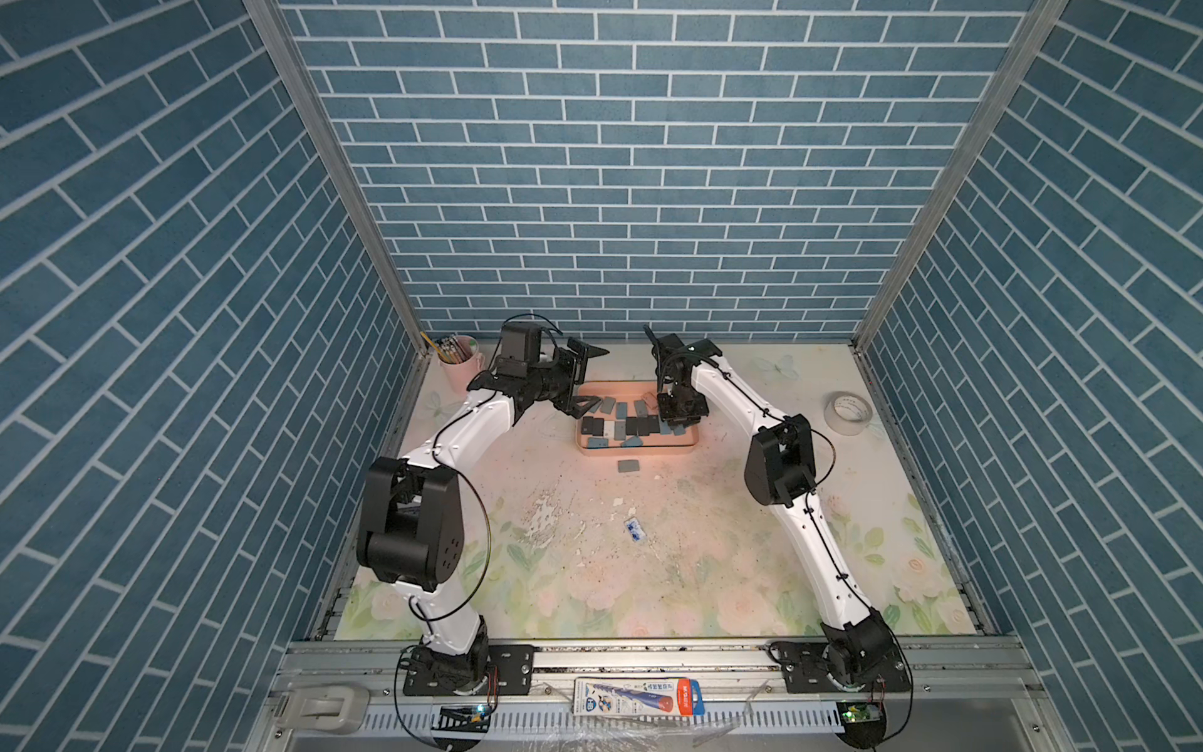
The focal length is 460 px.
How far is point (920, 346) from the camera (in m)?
1.03
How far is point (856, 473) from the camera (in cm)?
100.1
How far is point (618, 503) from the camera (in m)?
0.94
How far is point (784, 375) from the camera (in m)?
1.18
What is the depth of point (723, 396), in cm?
75.0
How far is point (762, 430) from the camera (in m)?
0.68
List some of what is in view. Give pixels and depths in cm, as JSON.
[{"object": "tape roll", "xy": [848, 414], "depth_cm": 109.6}]
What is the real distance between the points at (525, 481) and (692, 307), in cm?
59.7
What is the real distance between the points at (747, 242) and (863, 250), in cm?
27.4
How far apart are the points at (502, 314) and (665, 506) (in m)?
0.65
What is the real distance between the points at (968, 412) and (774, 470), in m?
0.50
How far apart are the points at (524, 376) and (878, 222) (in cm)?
84.2
